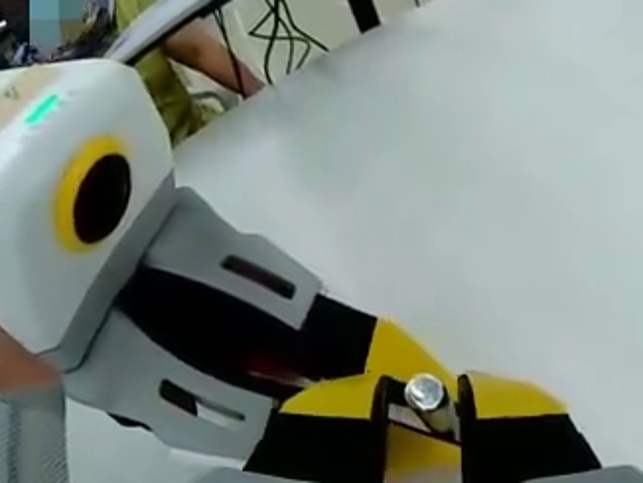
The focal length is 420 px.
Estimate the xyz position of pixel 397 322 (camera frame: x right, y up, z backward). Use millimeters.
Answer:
(35, -39, -195)

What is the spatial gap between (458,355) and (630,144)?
0.16 meters

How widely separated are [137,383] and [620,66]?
0.35m

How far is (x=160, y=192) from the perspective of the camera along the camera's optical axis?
123 mm

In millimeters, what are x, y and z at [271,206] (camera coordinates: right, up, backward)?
(-37, 25, -303)

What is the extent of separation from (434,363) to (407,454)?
1.30 inches

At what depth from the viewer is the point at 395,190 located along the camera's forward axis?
0.26 m

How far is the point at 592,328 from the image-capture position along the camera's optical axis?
5.74 inches

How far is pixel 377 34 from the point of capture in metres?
0.44

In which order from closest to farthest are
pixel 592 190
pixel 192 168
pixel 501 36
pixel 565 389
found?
pixel 565 389, pixel 592 190, pixel 501 36, pixel 192 168

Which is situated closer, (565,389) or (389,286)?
(565,389)

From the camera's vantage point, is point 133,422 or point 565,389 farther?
point 565,389

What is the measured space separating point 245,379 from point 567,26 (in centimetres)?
38.2

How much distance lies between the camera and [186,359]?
12.3 centimetres

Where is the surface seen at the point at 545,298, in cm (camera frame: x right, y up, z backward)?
(9.8, -2.8, -16.6)

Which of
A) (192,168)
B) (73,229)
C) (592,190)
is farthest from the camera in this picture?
(192,168)

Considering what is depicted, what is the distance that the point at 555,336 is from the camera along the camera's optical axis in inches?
6.03

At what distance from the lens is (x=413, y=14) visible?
44.3cm

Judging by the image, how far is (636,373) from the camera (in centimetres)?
12.4

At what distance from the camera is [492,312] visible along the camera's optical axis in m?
0.17

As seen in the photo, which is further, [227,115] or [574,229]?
[227,115]

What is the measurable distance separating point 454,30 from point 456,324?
32.5cm

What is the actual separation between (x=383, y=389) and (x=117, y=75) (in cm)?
10.3
